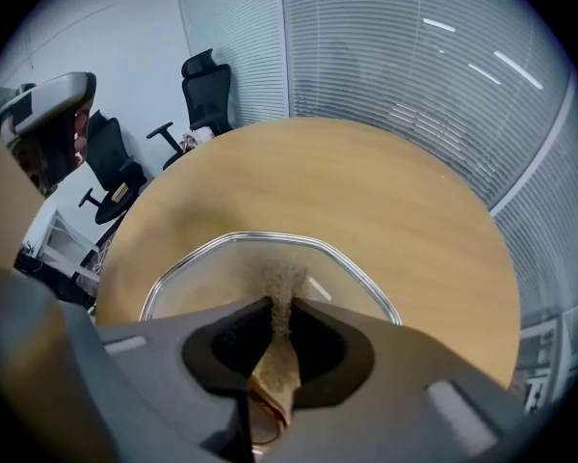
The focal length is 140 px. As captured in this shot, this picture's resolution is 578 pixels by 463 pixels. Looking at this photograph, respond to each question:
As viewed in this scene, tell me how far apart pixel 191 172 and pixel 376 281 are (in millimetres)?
414

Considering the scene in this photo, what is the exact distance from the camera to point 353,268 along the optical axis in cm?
16.4

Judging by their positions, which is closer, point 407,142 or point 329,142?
point 329,142

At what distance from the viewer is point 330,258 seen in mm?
174

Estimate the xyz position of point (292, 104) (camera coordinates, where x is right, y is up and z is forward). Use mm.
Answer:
(25, 700, 646)

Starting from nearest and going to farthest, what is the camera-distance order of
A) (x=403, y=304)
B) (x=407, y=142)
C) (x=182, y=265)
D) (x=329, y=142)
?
(x=403, y=304)
(x=182, y=265)
(x=329, y=142)
(x=407, y=142)

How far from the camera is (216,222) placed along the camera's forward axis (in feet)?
0.68

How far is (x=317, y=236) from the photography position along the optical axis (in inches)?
7.61

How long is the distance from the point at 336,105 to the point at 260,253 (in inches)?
28.98

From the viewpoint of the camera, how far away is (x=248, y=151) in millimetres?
324

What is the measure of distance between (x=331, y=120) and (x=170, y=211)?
0.61 m

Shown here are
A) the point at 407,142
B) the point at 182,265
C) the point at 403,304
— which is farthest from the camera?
the point at 407,142

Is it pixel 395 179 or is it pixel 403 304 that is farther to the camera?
pixel 395 179

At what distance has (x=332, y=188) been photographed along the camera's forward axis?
24.5 cm

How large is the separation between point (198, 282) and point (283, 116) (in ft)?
3.12

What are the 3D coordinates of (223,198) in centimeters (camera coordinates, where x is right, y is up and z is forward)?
(-11.4, 5.8, 23.7)

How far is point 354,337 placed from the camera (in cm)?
5.8

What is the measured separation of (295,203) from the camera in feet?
0.74

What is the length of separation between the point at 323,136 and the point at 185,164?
1.291 feet

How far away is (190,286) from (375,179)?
360mm

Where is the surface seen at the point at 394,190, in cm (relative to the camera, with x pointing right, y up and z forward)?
(20.9, 7.9, 24.7)

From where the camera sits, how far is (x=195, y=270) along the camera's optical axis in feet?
0.54
